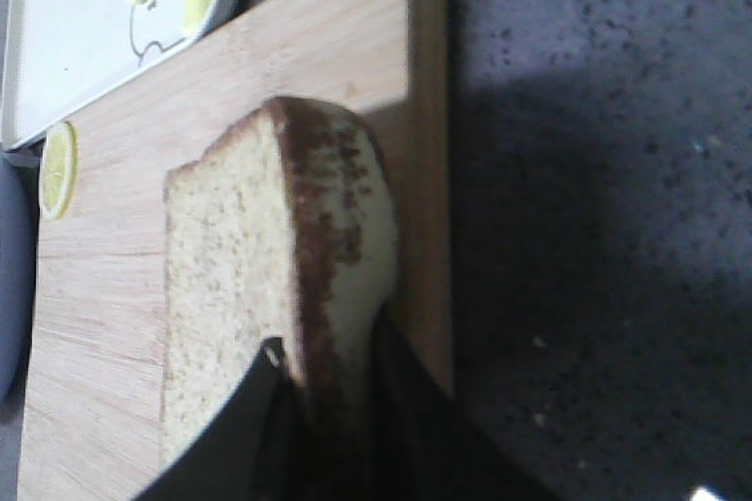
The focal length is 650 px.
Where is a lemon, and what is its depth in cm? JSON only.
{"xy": [56, 179], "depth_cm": 39.0}
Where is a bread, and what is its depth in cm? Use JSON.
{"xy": [282, 225], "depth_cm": 10.9}
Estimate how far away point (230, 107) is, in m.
0.244
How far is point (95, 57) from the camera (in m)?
0.413
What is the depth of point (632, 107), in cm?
14.1
